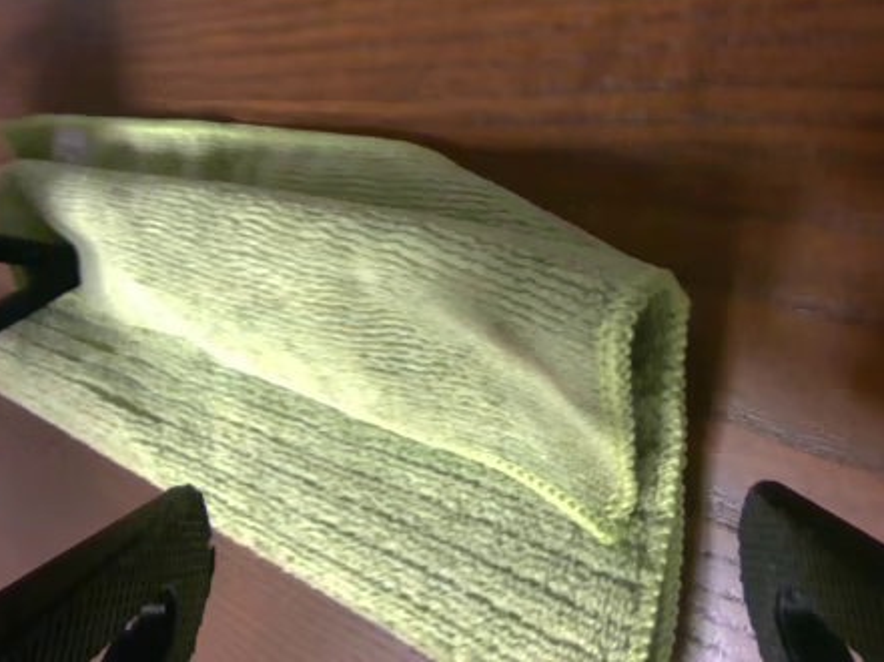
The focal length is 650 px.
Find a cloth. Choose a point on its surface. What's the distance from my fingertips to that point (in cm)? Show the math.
Where the fingertips would meet: at (463, 537), depth: about 9.5 cm
Cloth: at (347, 344), depth: about 15.1 cm
Forward = object depth - fingertip depth = 15.1 - 9.5 = 5.6 cm
Right of the fingertips: about -2.7 cm
Down from the fingertips: about -2.4 cm
Distance = sqrt(forward^2 + right^2 + down^2) = sqrt(5.6^2 + (-2.7)^2 + (-2.4)^2) = 6.7 cm
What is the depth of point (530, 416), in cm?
13.0
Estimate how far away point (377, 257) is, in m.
0.136
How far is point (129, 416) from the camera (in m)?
0.224
